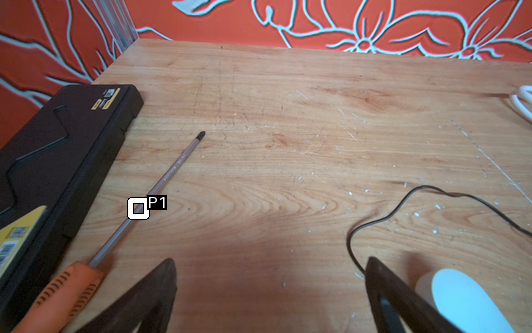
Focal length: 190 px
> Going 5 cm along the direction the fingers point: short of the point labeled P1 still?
Yes
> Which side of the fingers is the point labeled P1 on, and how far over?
12.0 cm to the left
